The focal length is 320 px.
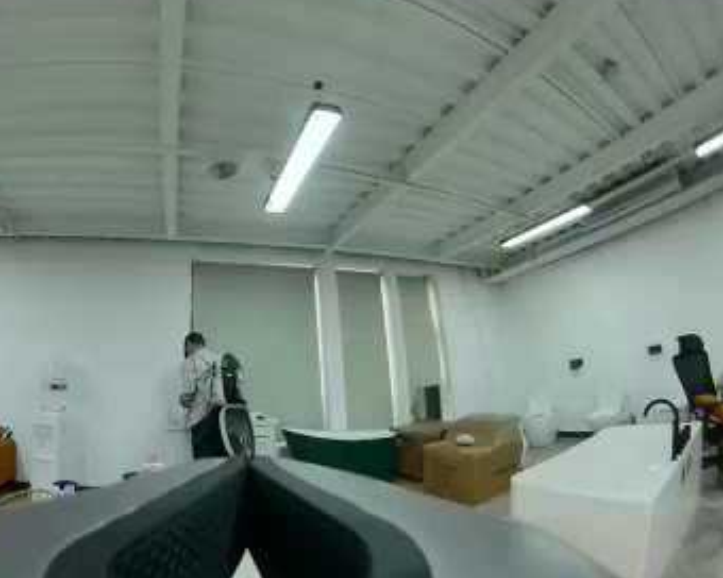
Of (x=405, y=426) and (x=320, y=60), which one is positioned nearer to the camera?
(x=320, y=60)

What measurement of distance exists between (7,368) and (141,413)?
58.57 inches

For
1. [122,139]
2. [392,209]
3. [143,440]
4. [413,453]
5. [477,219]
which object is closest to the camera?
[122,139]

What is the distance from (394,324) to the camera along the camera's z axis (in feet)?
14.11

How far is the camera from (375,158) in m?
2.72

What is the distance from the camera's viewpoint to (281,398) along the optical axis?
3379mm

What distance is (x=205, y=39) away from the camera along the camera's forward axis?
52.36 inches

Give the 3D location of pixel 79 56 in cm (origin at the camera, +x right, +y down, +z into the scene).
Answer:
(-140.5, -134.7, 108.2)

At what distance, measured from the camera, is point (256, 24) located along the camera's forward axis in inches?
53.10

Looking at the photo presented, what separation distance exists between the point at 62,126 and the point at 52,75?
1.540 feet

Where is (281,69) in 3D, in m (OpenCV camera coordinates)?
(-0.391, -1.312, 1.668)

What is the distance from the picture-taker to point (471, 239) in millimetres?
4180

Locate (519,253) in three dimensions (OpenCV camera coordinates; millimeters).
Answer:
(2418, -529, 4974)

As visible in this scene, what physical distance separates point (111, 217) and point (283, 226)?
193.6 centimetres

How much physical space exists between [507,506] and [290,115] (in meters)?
3.42

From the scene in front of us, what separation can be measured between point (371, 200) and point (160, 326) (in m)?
2.49

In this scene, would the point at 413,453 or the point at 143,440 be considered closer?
the point at 143,440

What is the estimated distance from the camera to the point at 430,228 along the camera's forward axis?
4.16m

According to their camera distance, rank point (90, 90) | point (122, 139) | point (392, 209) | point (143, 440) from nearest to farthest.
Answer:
point (90, 90) < point (122, 139) < point (143, 440) < point (392, 209)

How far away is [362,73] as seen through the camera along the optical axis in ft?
6.02

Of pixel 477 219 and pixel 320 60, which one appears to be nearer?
pixel 320 60

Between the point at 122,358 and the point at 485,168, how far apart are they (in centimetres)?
396.1

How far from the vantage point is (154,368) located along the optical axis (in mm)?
2643
